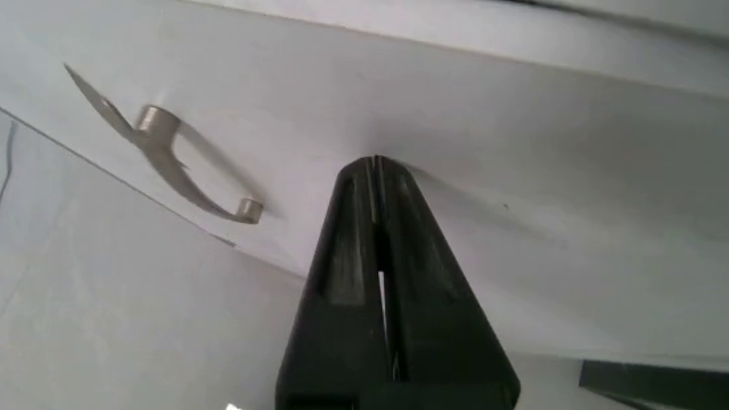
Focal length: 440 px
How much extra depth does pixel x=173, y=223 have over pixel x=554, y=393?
about 17.8 cm

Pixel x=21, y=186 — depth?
about 111.4 cm

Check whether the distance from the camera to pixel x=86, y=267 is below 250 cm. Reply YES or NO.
YES

